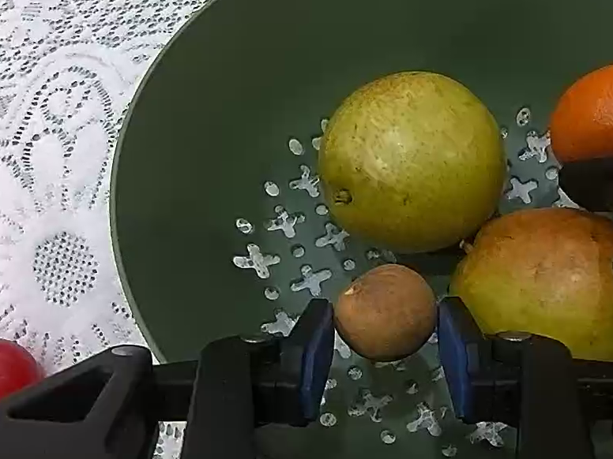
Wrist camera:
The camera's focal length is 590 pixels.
Scanned at equal distance, which of the small brown round fruit seen at (385, 313) or the large yellow-green fruit seen at (411, 162) would fill more pixels of a time-of-flight sensor's image? Answer in JSON.
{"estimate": "the large yellow-green fruit"}

Pick the item nearer the photo's left edge: the small brown round fruit seen at (385, 313) or the yellow-orange fruit seen at (539, 276)? Answer in JSON.
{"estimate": "the small brown round fruit"}

For someone standing across from the camera and looking straight back at it, is the yellow-orange fruit seen at (539, 276) to the right or left of the small brown round fruit seen at (385, 313)? Answer in JSON.
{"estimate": "left"}

Suppose a gap were cut just big enough for the small brown round fruit seen at (385, 313) to drop through. Could the large yellow-green fruit seen at (411, 162) be dropped through it? Answer in JSON.
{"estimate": "no"}

